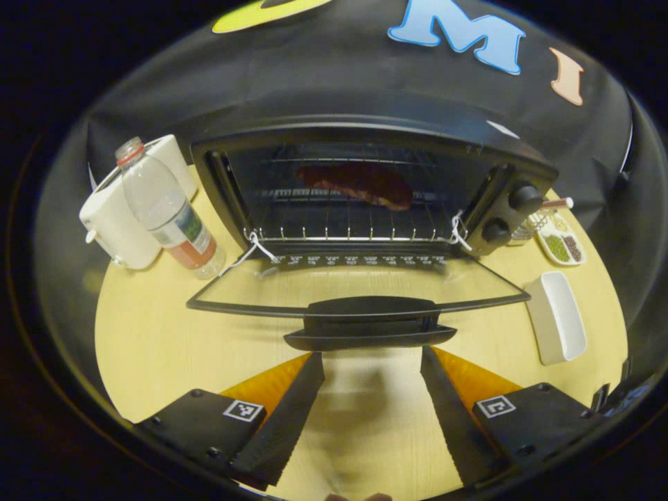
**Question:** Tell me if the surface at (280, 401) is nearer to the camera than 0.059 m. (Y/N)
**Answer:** N

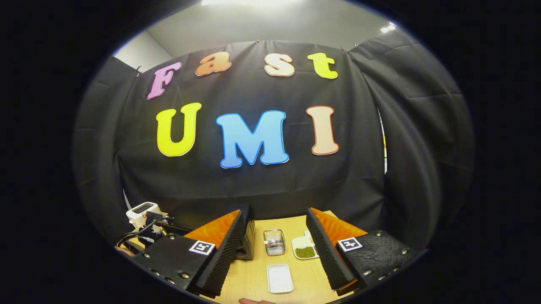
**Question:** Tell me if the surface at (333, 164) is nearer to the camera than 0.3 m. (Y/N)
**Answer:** N

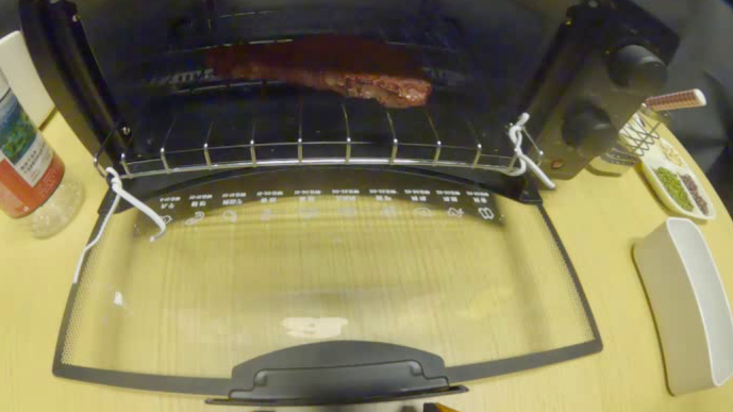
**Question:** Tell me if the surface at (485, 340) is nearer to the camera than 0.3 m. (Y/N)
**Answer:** Y

